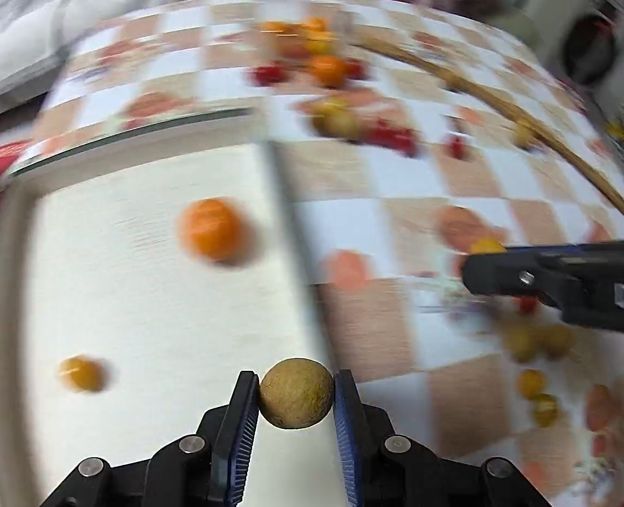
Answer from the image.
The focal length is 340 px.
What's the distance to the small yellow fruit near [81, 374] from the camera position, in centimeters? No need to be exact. 15 cm
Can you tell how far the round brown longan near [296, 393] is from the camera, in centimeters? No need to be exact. 10 cm
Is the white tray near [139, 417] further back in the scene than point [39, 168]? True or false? false
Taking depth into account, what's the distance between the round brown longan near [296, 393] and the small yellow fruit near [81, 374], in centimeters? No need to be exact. 14 cm
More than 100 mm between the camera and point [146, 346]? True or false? true
